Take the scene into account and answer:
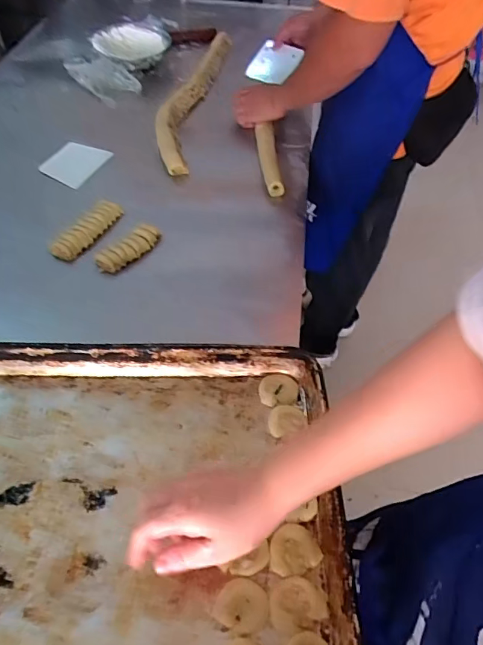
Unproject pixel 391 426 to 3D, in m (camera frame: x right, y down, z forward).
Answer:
(0.119, 0.083, 0.363)

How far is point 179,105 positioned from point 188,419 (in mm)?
809

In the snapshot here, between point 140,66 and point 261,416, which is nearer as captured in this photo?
point 261,416

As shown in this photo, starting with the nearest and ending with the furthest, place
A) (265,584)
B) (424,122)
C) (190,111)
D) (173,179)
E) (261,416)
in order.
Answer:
(265,584), (261,416), (424,122), (173,179), (190,111)

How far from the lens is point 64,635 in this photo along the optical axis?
1.356 ft

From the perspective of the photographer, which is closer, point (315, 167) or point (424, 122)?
point (424, 122)

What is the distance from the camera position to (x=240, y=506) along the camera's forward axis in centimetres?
38.2

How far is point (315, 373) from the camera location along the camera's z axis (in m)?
0.547

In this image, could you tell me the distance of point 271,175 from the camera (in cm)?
86.9

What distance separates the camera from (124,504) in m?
0.490

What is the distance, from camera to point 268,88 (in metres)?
0.963

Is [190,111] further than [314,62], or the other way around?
[190,111]

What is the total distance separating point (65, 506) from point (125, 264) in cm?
39.3

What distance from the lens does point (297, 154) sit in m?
0.959

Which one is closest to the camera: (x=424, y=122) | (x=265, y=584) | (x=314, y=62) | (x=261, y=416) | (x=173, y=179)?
(x=265, y=584)

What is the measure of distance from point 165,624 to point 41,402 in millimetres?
288

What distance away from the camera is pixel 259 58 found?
1.080 meters

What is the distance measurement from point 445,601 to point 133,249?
62.3 centimetres

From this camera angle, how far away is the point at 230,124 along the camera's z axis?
1027 mm

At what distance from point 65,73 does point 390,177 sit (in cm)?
82.3

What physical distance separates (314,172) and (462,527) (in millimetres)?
764

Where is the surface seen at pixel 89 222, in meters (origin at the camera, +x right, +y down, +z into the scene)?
(-0.261, -0.172, 0.785)

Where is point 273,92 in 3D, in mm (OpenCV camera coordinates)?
(67, -477, 949)
